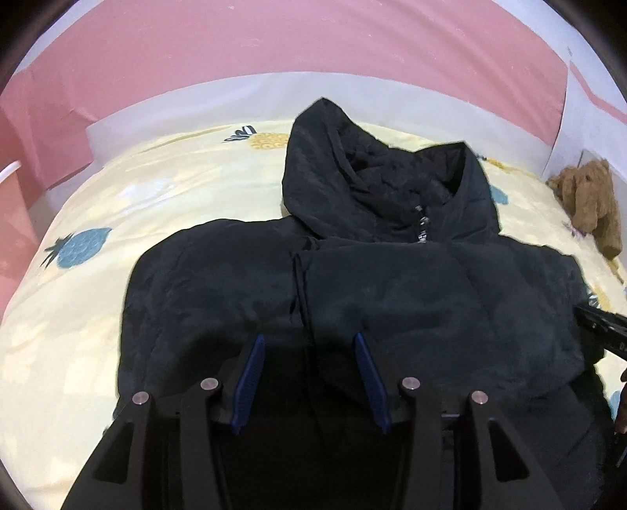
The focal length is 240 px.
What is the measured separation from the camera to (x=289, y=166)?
0.254 meters

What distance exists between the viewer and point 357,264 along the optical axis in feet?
0.439

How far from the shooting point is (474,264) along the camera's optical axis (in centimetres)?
13.9

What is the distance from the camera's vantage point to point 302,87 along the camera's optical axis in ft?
1.501

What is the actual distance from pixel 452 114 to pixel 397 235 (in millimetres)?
613

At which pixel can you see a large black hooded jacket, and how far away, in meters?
[392,298], 0.124 meters

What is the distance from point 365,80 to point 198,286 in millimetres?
620

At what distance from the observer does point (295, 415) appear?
99mm

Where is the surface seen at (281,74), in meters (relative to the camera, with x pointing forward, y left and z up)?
(0.427, 0.071, 0.478)

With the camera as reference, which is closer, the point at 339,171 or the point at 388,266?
the point at 388,266

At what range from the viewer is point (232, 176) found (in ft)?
1.147

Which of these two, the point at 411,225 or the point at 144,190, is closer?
the point at 411,225

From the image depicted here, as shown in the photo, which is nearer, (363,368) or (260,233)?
(363,368)

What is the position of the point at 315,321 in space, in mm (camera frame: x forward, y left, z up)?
(118, -2, -24)

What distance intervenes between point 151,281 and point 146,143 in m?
0.577

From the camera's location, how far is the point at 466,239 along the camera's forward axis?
0.214 m

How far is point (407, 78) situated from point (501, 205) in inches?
15.71

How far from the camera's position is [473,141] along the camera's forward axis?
55.6 centimetres
